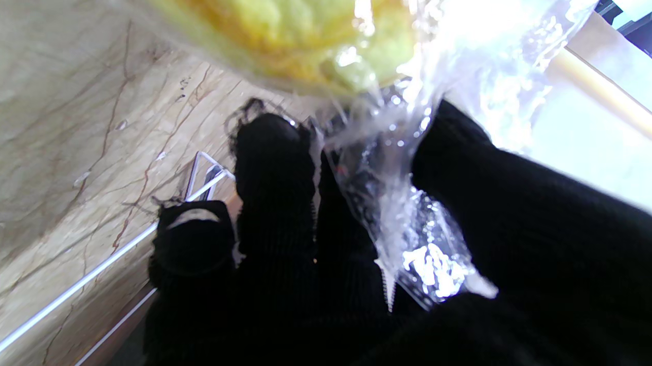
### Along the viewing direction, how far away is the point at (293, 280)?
7.6cm

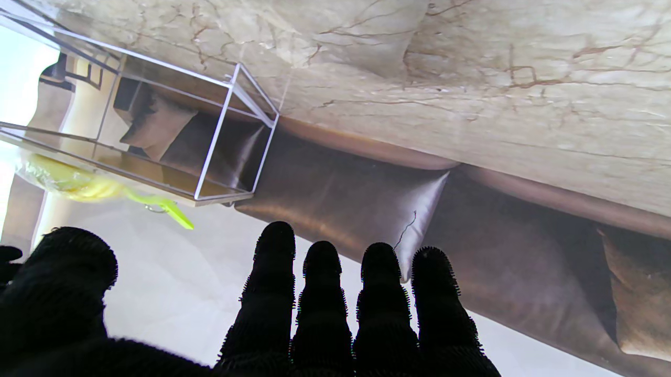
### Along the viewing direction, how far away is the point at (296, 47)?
23.6cm

